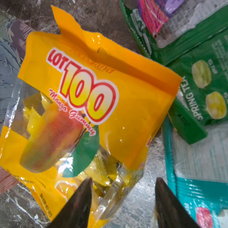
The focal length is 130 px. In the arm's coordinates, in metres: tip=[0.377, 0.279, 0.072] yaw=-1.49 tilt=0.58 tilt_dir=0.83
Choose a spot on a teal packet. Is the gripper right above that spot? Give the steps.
Teal packet: at (227, 177)
Going straight down, the gripper lands at: (121, 185)
Offset right in the image ~ 0.070 m
Offset up in the image ~ 0.006 m
Image right, in the arm's axes = (cos(yaw), sin(yaw)) = (cos(-1.49), sin(-1.49)) = (0.081, -0.997)
Image up, in the arm's axes = (-sin(yaw), cos(yaw)) = (0.997, 0.081)
Move = offset right * image right + offset up * image up = 0.070 * (0.081, -0.997) + 0.006 * (0.997, 0.081) = (0.012, -0.069) m
New position = tip + move = (0.377, 0.279) + (0.012, -0.069) = (0.389, 0.210) m
Distance to move = sqrt(0.012**2 + (-0.069)**2) = 0.070 m
Lined up (within 0.02 m)? 0.070 >= 0.02, so no
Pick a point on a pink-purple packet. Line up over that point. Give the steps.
Pink-purple packet: at (154, 17)
Going straight down, the gripper lands at: (121, 185)
Offset right in the image ~ 0.019 m
Offset up in the image ~ 0.117 m
Image right, in the arm's axes = (cos(yaw), sin(yaw)) = (cos(-1.49), sin(-1.49)) = (0.081, -0.997)
Image up, in the arm's axes = (-sin(yaw), cos(yaw)) = (0.997, 0.081)
Move = offset right * image right + offset up * image up = 0.019 * (0.081, -0.997) + 0.117 * (0.997, 0.081) = (0.118, -0.009) m
New position = tip + move = (0.377, 0.279) + (0.118, -0.009) = (0.495, 0.270) m
Distance to move = sqrt(0.118**2 + (-0.009)**2) = 0.118 m
Lined up before moving (within 0.02 m)? 0.118 >= 0.02, so no
